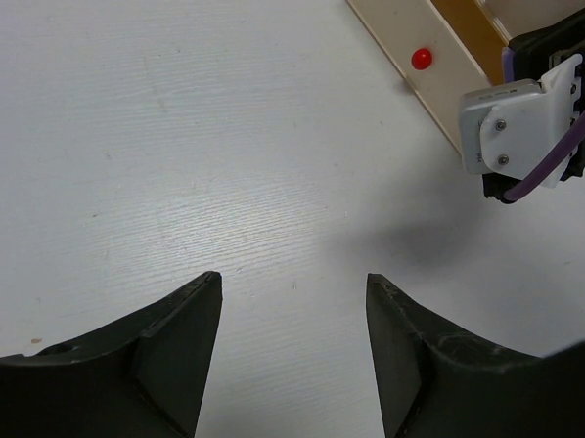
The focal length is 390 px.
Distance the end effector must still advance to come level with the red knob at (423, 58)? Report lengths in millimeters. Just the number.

281

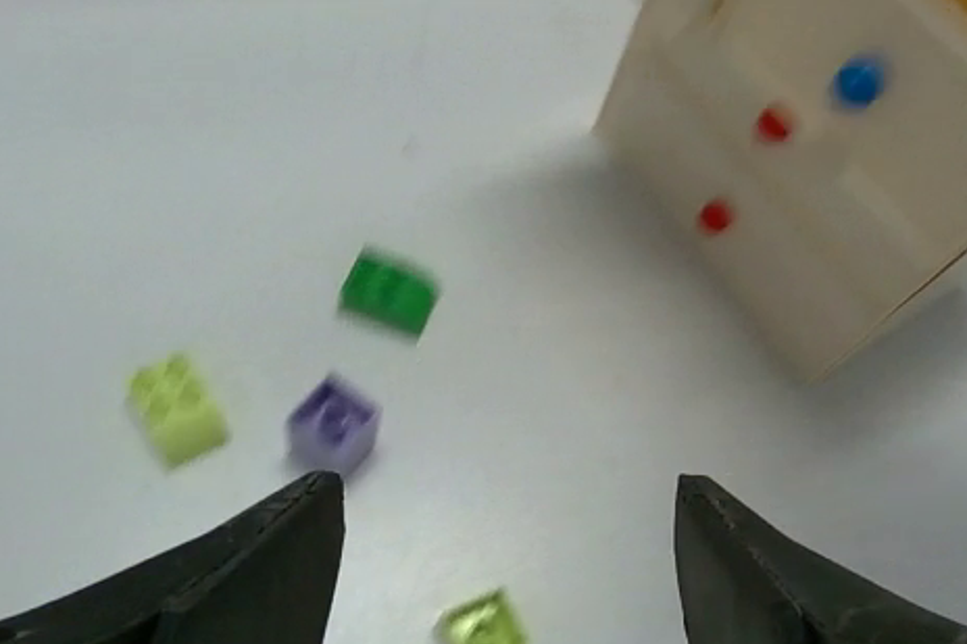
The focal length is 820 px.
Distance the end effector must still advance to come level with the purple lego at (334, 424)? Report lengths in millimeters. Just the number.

154

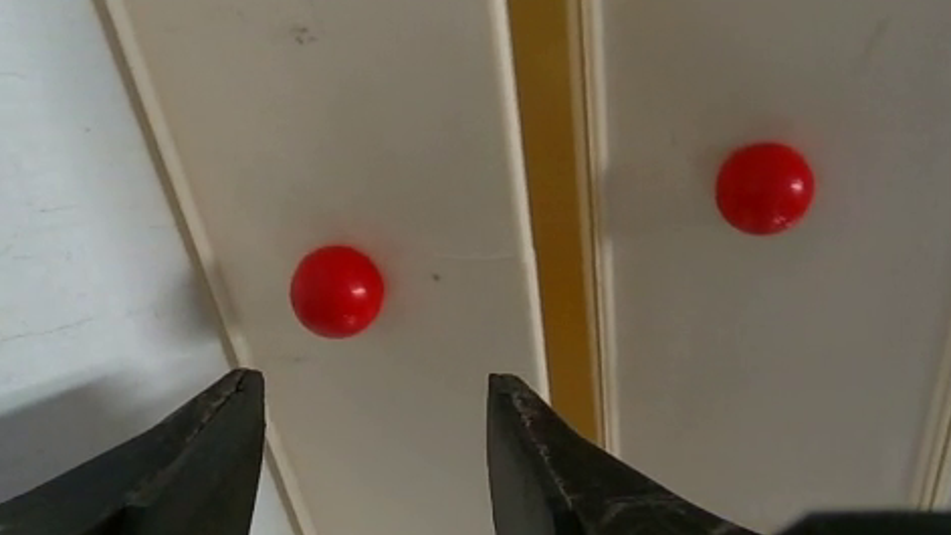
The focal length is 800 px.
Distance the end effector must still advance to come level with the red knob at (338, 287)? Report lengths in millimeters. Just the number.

21

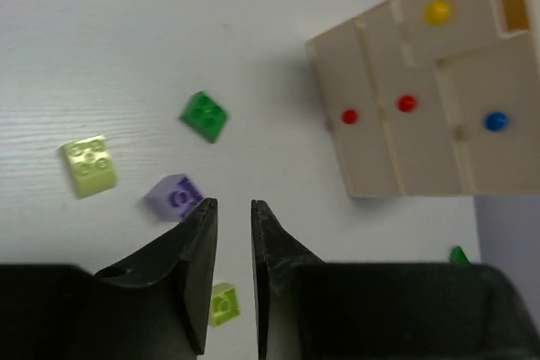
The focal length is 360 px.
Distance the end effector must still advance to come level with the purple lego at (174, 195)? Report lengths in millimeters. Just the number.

98

